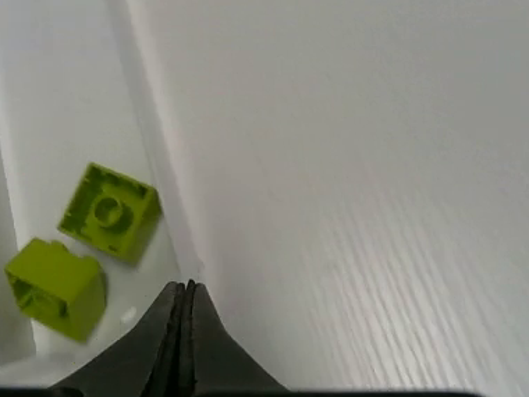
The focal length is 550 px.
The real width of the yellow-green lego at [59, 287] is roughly 4.1 cm.
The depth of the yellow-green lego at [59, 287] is 20.1 cm.
